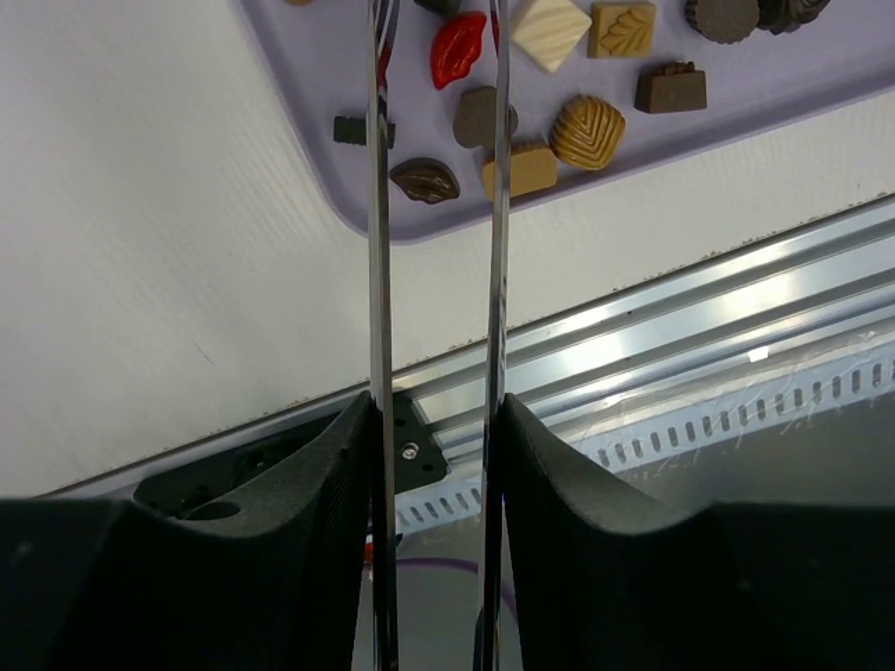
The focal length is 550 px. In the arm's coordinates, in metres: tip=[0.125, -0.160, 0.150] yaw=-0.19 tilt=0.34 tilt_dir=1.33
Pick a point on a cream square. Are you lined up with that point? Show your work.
Cream square: at (548, 28)
Where the gripper would land: (433, 239)
Offset right in the picture ≈ 0.044 m
Offset up in the picture ≈ 0.089 m
Picture right, in the arm's axes = (cos(yaw), sin(yaw)) = (cos(-0.19), sin(-0.19)) = (0.982, -0.189)
Picture up, in the arm's axes = (-sin(yaw), cos(yaw)) = (0.189, 0.982)
Move = offset right × picture right + offset up × picture up = 0.044 × (0.982, -0.189) + 0.089 × (0.189, 0.982) = (0.060, 0.079) m
New position = tip + move = (0.125, -0.160) + (0.060, 0.079) = (0.185, -0.081) m
Distance to move = √(0.060² + 0.079²) = 0.099 m
Lined up (within 0.02 m)? 0.099 ≥ 0.02, so no
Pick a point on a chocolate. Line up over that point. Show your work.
Chocolate: at (427, 181)
Where the gripper would land: (433, 239)
Offset right in the picture ≈ -0.003 m
Offset up in the picture ≈ 0.028 m
Picture right, in the arm's axes = (cos(yaw), sin(yaw)) = (cos(-0.19), sin(-0.19)) = (0.982, -0.189)
Picture up, in the arm's axes = (-sin(yaw), cos(yaw)) = (0.189, 0.982)
Move = offset right × picture right + offset up × picture up = -0.003 × (0.982, -0.189) + 0.028 × (0.189, 0.982) = (0.002, 0.028) m
New position = tip + move = (0.125, -0.160) + (0.002, 0.028) = (0.127, -0.132) m
Distance to move = √(0.002² + 0.028²) = 0.028 m
Lined up before moving (within 0.02 m)? 0.028 ≥ 0.02, so no
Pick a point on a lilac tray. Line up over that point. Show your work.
Lilac tray: at (769, 83)
Where the gripper would land: (433, 239)
Offset right in the picture ≈ 0.145 m
Offset up in the picture ≈ 0.069 m
Picture right, in the arm's axes = (cos(yaw), sin(yaw)) = (cos(-0.19), sin(-0.19)) = (0.982, -0.189)
Picture up, in the arm's axes = (-sin(yaw), cos(yaw)) = (0.189, 0.982)
Move = offset right × picture right + offset up × picture up = 0.145 × (0.982, -0.189) + 0.069 × (0.189, 0.982) = (0.155, 0.040) m
New position = tip + move = (0.125, -0.160) + (0.155, 0.040) = (0.280, -0.120) m
Distance to move = √(0.155² + 0.040²) = 0.160 m
Lined up before moving (within 0.02 m)? 0.160 ≥ 0.02, so no
